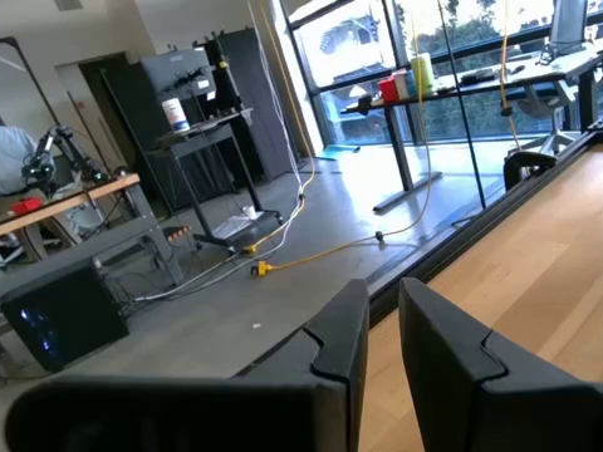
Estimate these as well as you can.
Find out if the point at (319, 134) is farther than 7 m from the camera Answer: no
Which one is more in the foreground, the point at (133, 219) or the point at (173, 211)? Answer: the point at (133, 219)
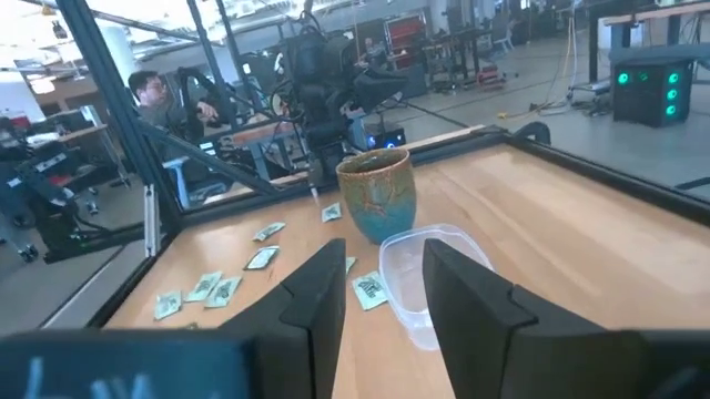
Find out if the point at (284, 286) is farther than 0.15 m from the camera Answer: no
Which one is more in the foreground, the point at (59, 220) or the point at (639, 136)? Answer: the point at (59, 220)
